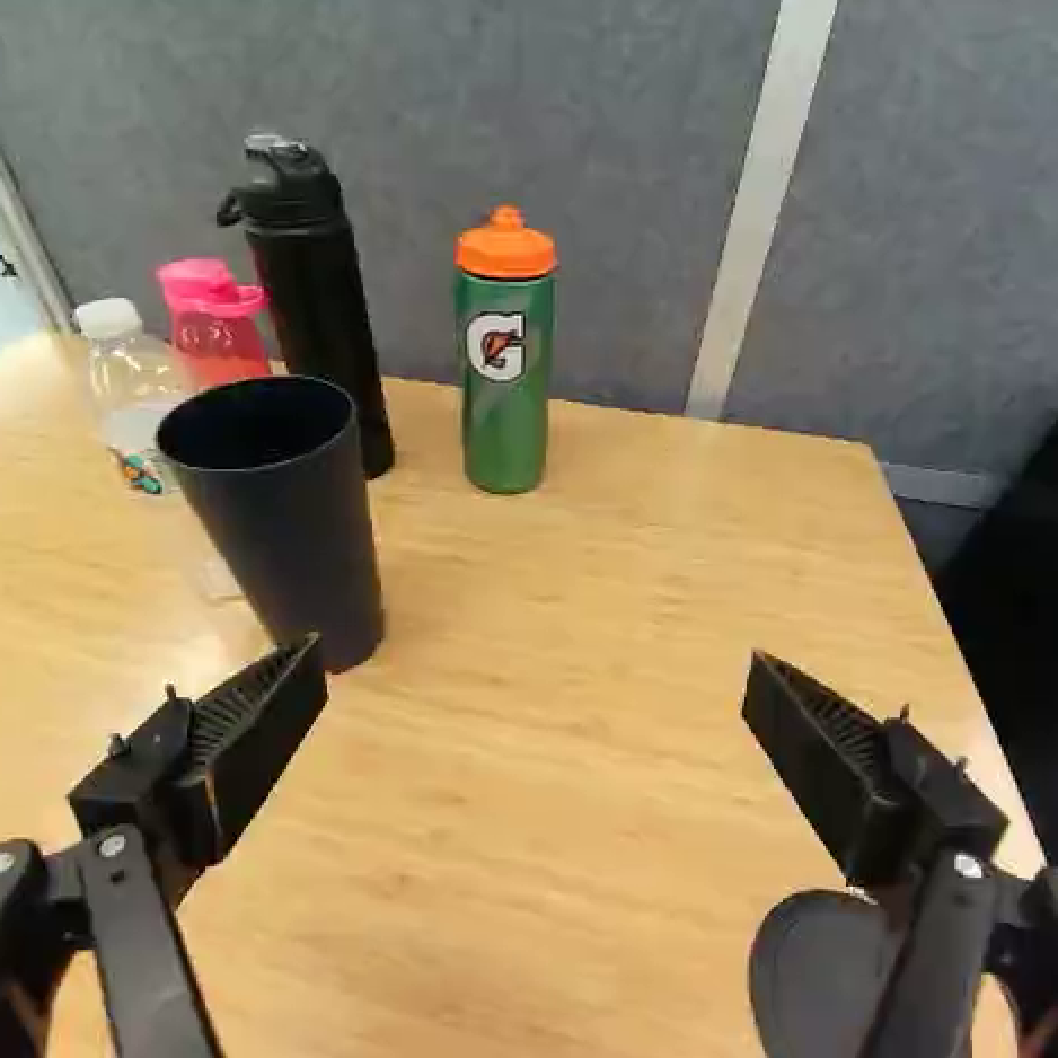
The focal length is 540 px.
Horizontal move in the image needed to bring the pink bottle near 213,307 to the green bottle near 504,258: right.
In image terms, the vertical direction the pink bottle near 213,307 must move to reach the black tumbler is down.
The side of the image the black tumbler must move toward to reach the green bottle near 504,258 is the right.
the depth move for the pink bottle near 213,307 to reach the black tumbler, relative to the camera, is closer
